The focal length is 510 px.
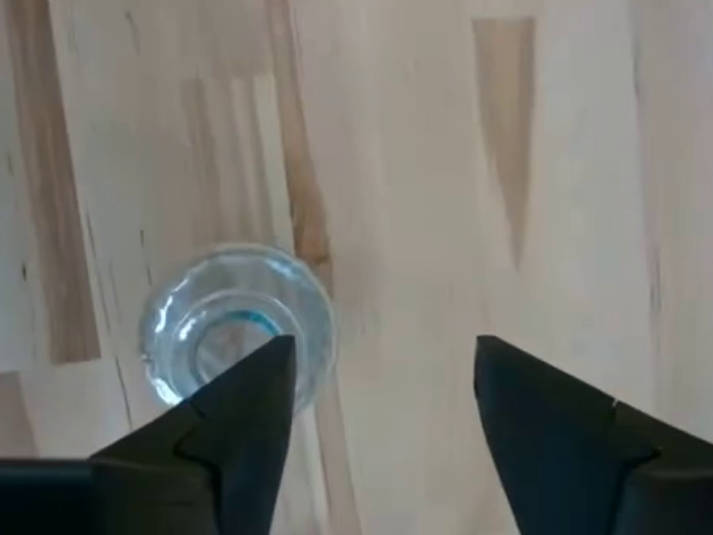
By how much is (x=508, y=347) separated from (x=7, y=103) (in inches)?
8.49

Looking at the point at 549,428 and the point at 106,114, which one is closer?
the point at 549,428

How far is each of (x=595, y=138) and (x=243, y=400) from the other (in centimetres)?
23.8

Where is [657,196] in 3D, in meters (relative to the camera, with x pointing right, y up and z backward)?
(0.152, 0.036, -0.261)

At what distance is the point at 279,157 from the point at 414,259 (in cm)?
7.6

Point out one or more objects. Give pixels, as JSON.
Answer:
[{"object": "vase", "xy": [238, 327]}]

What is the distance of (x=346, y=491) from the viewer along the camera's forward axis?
0.238 m

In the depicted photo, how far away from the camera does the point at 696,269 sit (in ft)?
0.879

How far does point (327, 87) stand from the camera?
0.226m

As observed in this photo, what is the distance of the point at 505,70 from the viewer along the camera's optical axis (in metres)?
0.242

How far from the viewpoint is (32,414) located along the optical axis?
210 mm

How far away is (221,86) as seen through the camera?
0.218 metres

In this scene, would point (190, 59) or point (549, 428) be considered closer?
point (549, 428)

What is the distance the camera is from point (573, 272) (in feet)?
0.835

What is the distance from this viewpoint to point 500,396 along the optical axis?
9.2cm

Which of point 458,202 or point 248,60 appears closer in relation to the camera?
point 248,60

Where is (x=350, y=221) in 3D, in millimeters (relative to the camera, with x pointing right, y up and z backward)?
(-3, 21, -232)
